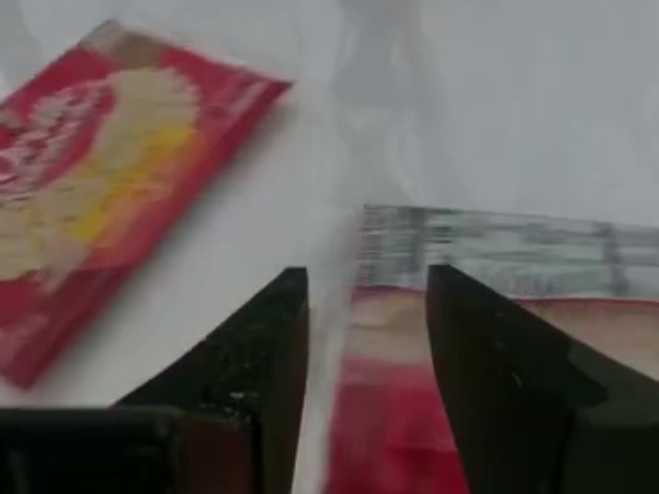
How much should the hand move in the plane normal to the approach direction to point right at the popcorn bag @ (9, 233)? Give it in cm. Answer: 11.6 cm left / 3.1 cm down
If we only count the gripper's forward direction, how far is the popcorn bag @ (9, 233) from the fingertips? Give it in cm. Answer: 8.9 cm
